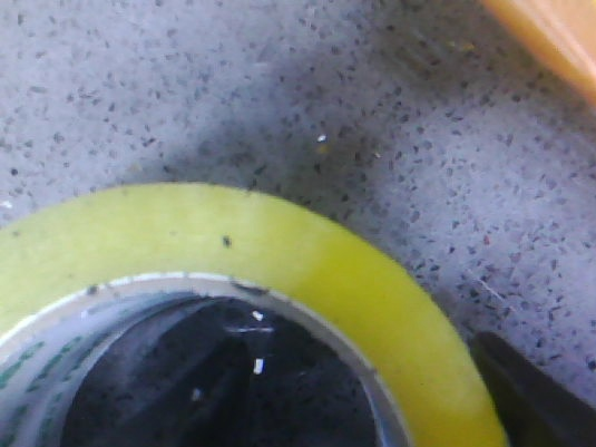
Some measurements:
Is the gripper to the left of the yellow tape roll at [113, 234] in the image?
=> nope
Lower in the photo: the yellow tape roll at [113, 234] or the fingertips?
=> the fingertips
